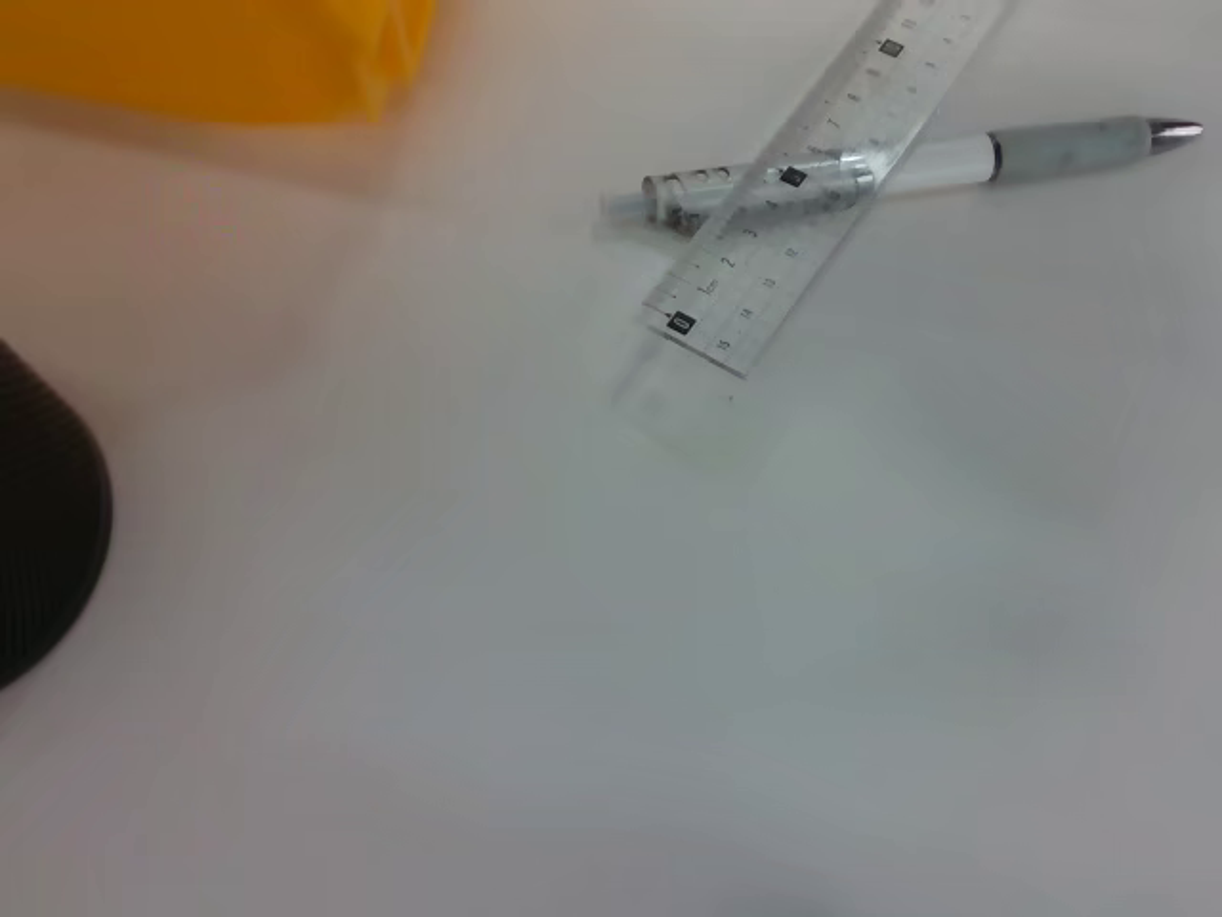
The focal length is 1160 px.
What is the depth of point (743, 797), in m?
0.24
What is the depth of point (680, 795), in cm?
23.6
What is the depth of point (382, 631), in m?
0.25
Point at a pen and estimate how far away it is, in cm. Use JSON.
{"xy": [1020, 153], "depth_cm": 28.4}
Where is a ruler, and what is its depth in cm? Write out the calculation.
Pixel: (760, 249)
Endpoints: (782, 129), (875, 197)
Span in pixels = √((875 - 782)² + (197 - 129)²) = 115 px
Actual span ≈ 2.9 cm
Depth = focal length × actual span / span in pixels = 1160 × 2.9 / 115 = 29.3 cm
